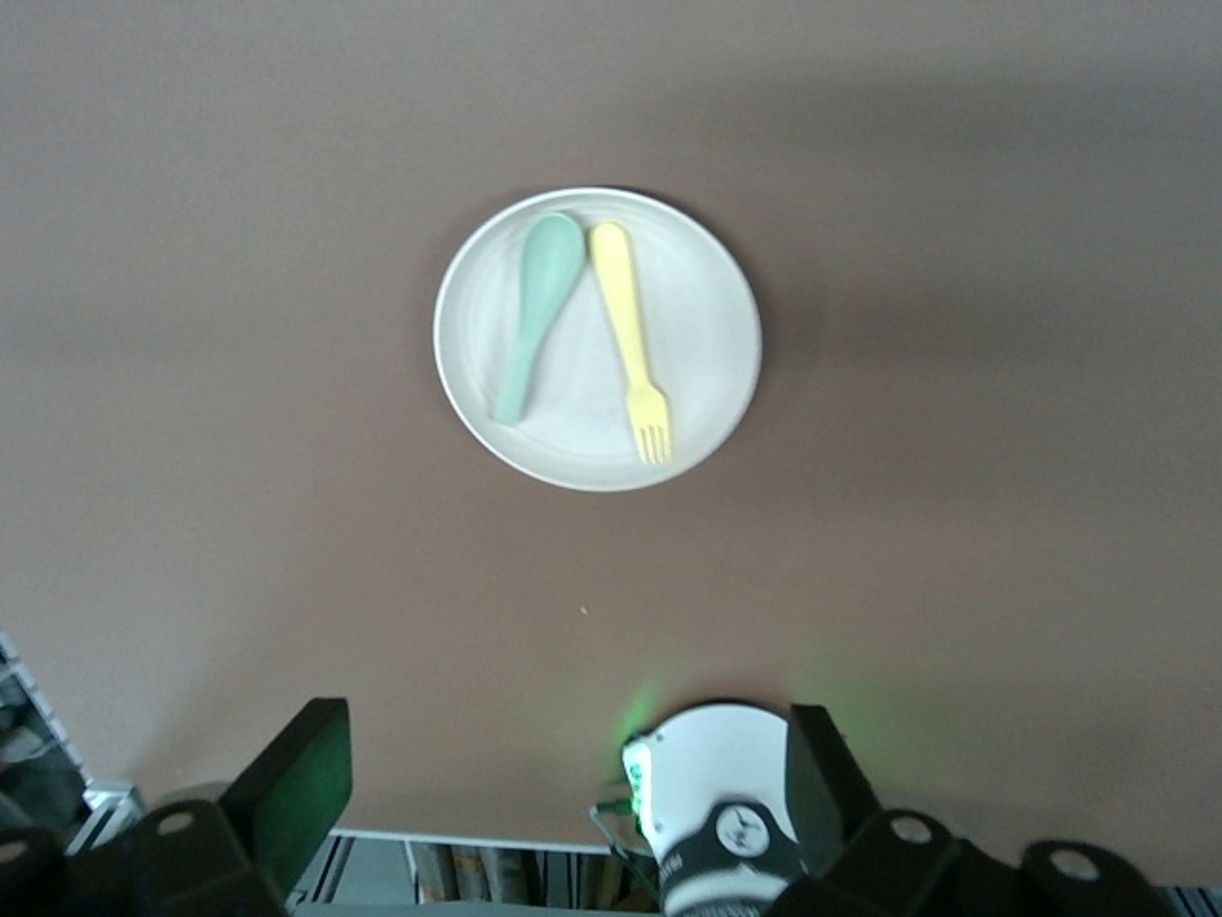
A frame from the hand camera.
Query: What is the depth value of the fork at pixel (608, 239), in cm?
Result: 43.1 cm
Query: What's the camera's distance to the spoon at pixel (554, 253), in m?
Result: 0.428 m
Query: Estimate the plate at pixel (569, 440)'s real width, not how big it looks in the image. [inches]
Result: 7.9 in
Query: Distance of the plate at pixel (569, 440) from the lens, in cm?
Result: 51.2 cm
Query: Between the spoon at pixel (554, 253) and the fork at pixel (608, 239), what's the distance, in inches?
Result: 1.3 in
